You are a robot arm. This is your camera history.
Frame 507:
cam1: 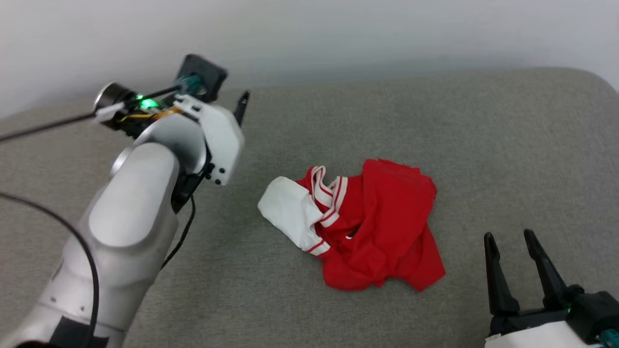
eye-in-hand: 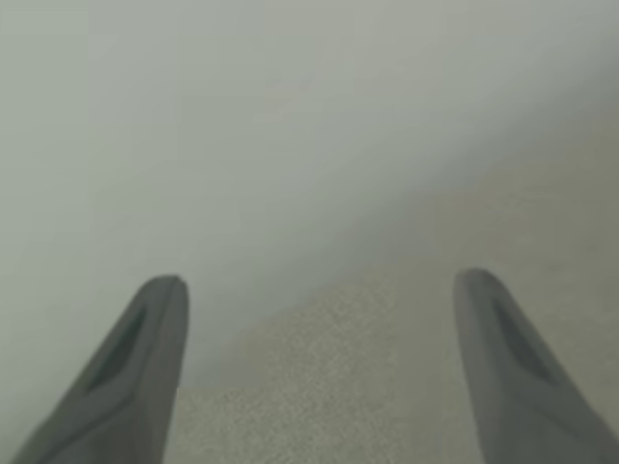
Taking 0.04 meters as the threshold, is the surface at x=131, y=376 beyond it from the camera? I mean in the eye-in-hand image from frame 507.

yep

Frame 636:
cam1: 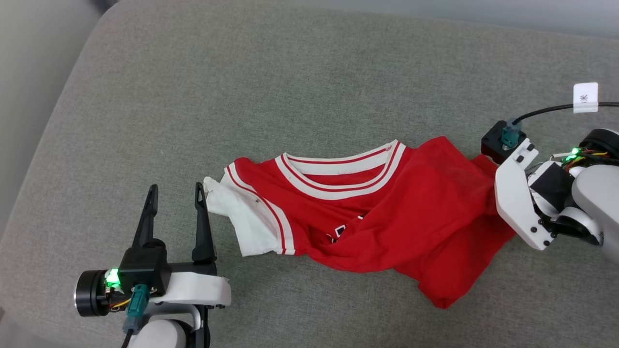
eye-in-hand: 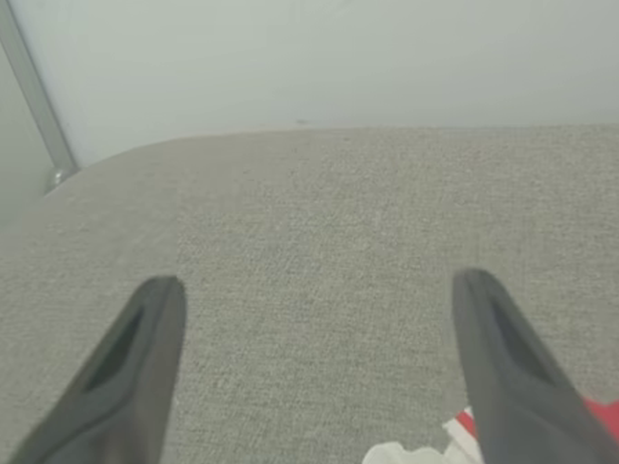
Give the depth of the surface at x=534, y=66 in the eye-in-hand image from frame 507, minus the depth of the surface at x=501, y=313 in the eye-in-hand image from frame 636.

0.449 meters

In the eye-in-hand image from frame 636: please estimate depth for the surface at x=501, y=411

about 0.080 meters

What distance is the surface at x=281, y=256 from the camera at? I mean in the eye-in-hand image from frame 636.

about 0.329 meters

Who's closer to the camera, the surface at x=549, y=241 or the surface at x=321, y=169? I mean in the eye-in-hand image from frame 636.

the surface at x=549, y=241

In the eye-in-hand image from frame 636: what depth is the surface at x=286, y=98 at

about 0.658 meters

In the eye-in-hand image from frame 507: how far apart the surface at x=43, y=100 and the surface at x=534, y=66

about 0.367 meters

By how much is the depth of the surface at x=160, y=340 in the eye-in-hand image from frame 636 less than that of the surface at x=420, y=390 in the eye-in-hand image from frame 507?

0.234 meters

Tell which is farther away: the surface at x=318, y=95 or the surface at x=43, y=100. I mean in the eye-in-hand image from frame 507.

the surface at x=318, y=95

